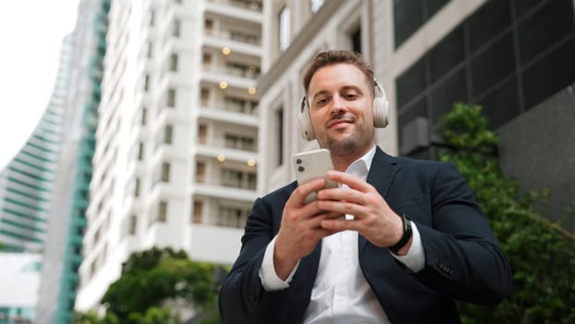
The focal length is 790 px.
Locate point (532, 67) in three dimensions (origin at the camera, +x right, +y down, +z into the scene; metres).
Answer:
(3.96, -1.53, 12.74)

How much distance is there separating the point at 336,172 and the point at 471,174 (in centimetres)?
910

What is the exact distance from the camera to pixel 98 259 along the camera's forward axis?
71875 mm

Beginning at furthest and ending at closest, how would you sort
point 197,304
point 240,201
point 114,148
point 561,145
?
point 114,148 → point 240,201 → point 197,304 → point 561,145

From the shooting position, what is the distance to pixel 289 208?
2426 millimetres

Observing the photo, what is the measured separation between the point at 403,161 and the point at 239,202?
51626mm

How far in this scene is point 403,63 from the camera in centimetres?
1731

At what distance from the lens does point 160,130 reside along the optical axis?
2320 inches

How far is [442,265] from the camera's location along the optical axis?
7.88 ft

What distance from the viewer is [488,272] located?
2459 mm

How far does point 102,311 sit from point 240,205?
1776 centimetres

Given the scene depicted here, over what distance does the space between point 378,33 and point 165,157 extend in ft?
127

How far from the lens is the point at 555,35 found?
12.3 metres

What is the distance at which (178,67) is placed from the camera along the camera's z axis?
58.9 m

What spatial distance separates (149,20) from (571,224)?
61.1m

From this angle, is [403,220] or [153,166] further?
[153,166]

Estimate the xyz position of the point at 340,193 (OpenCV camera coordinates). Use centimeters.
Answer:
(15, 9, 230)

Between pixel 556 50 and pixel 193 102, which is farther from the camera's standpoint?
pixel 193 102

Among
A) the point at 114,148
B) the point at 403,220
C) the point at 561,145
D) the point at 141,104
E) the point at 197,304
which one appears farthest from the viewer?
the point at 114,148

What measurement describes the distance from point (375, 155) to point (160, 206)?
52570 mm

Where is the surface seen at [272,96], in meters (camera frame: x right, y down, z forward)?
(-0.50, -2.15, 26.03)

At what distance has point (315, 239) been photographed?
8.01ft
